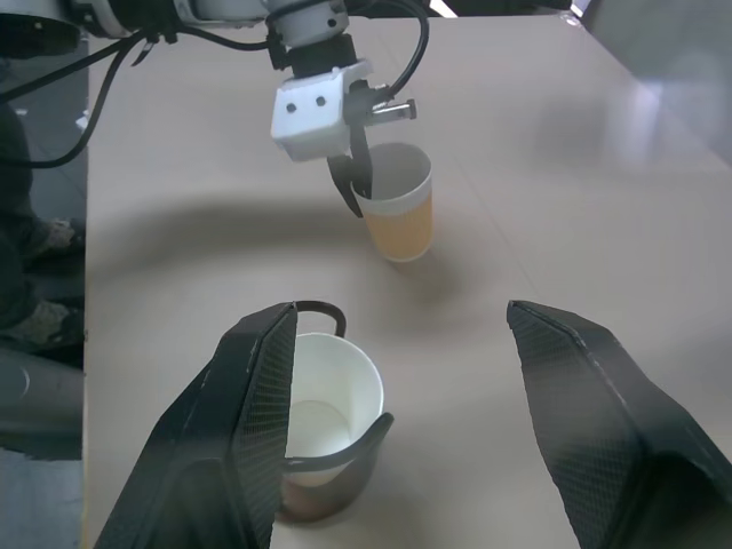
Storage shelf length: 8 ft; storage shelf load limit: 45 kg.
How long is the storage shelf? The storage shelf is 8 ft long.
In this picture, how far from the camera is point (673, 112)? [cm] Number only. 66.1
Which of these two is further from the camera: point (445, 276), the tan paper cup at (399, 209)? point (445, 276)
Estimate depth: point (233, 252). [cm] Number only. 41.0
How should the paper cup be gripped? Grip it gently by the sides so that the thin wall doesn't get crushed.
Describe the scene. A robot arm with a white and black gripper reaches over a pale table and holds a paper cup with an orange lower part. Nearer the camera, another cup with a white inside sits in a dark holder between two black gripper fingers. Part of a person's legs and shoes can be seen at the left edge.
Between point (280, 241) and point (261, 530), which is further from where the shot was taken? point (280, 241)
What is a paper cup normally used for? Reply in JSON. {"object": "paper cup", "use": "holding drinks"}
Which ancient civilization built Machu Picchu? Machu Picchu was built by the Inca civilization.
